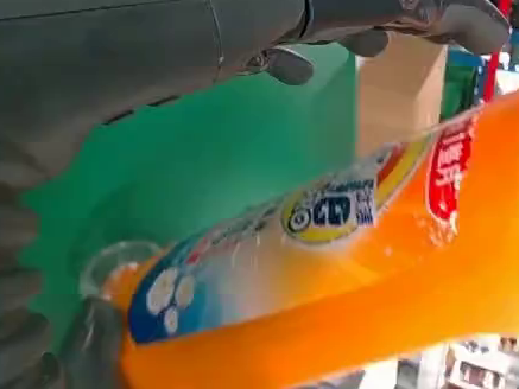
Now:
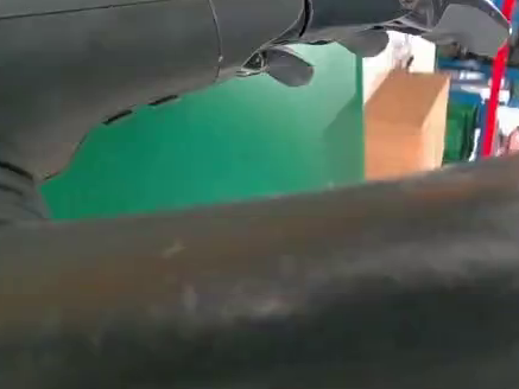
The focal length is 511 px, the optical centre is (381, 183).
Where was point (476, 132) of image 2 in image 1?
[476, 91]
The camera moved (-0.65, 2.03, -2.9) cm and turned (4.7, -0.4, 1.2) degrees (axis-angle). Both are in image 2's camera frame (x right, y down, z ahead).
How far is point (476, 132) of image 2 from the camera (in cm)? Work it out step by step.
In image 1: (476, 91)
Lens distortion: small
Corrected for the turn = (476, 91) rotated by (-4.7, 0.4, -1.2) degrees = (477, 132)
Disparity in x = 477 − 476 = 1 px, too small to triangulate
Depth ≈ 268.2 cm
